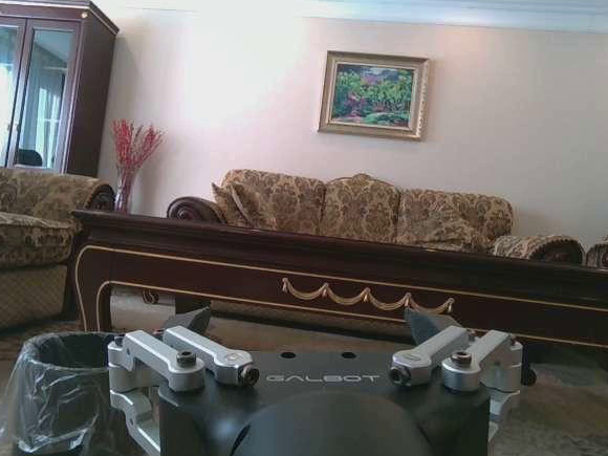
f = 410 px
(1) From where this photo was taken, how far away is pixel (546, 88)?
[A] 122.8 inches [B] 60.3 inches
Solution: A
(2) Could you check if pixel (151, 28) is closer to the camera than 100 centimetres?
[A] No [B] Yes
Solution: A
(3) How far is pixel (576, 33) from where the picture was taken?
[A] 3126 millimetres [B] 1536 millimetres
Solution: A
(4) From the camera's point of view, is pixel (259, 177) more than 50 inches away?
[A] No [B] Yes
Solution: B
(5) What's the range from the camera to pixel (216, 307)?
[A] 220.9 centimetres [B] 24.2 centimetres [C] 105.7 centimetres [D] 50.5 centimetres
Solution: A
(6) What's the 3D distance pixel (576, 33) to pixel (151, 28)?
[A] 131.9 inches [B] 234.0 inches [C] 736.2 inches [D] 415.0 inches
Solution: A
